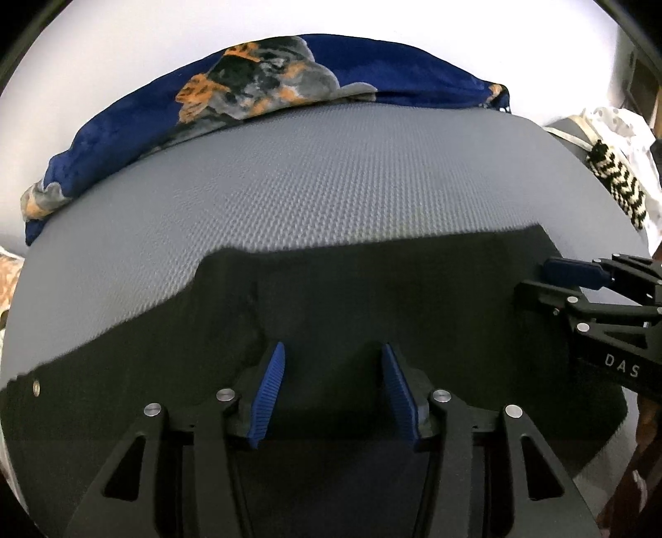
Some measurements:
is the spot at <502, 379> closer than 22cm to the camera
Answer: Yes.
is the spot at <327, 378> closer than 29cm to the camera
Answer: Yes.
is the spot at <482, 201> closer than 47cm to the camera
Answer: Yes.
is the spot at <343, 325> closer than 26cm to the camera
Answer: Yes.
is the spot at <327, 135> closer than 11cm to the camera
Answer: No.
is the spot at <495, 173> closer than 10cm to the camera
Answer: No.
